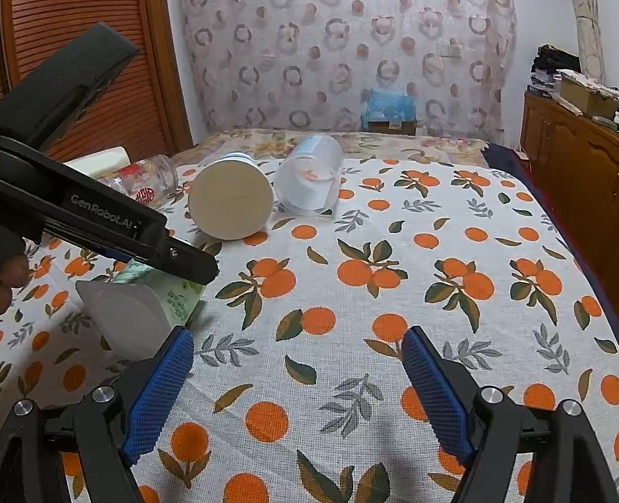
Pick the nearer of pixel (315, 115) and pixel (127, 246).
pixel (127, 246)

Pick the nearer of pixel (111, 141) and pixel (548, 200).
pixel (548, 200)

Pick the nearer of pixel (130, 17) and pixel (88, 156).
pixel (88, 156)

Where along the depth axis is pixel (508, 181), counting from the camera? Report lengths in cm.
31.5

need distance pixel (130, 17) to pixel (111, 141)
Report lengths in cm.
57.8

